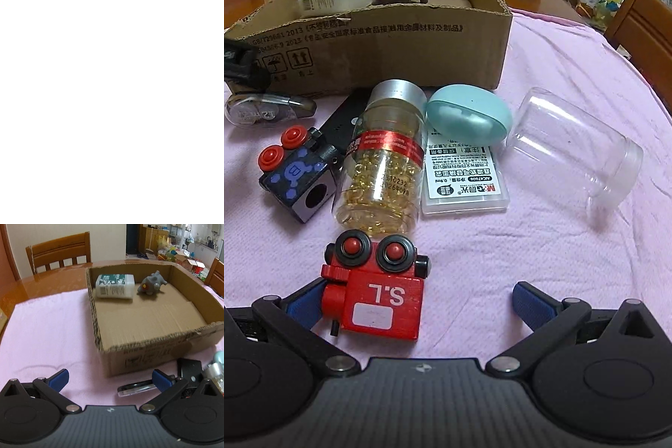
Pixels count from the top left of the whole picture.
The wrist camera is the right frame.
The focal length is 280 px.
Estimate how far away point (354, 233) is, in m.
0.128
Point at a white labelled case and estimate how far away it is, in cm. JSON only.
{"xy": [465, 176], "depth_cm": 17.1}
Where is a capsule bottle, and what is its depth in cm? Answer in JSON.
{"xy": [382, 163], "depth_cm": 13.7}
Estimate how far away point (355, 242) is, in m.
0.127
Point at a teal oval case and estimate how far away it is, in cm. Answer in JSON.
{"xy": [468, 118], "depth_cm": 16.8}
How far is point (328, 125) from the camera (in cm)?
19.2
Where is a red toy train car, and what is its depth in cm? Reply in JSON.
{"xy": [375, 291], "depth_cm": 11.9}
